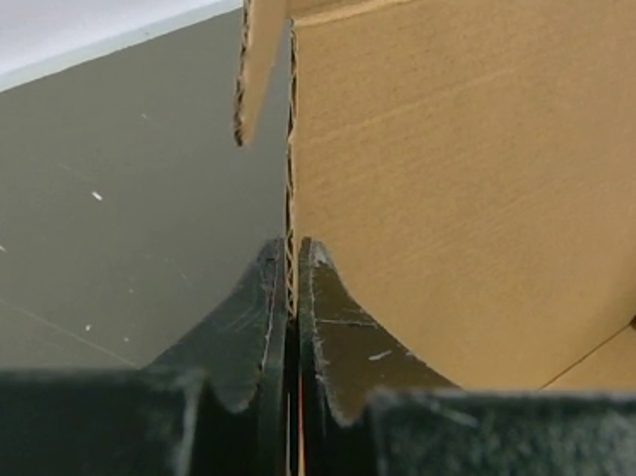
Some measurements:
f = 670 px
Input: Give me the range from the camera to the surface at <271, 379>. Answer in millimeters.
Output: 78
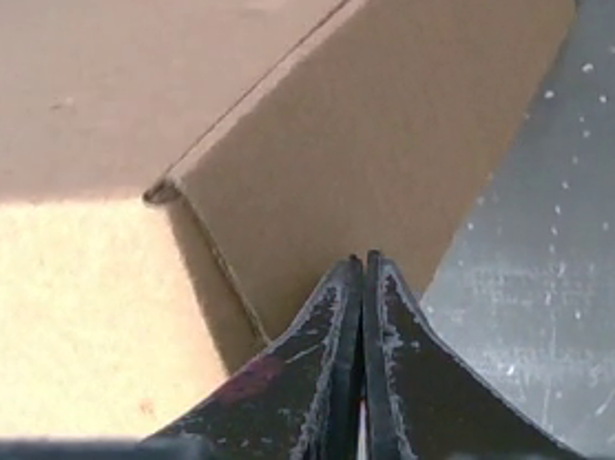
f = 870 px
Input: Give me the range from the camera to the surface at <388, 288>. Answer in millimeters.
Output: 128
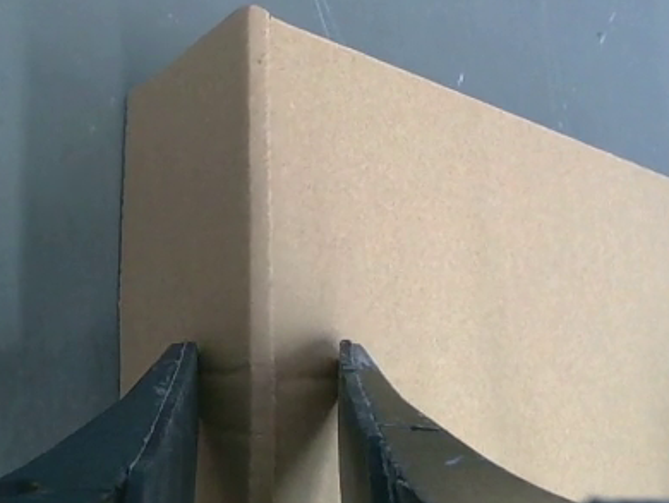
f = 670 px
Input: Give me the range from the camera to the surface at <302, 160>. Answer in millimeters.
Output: 146
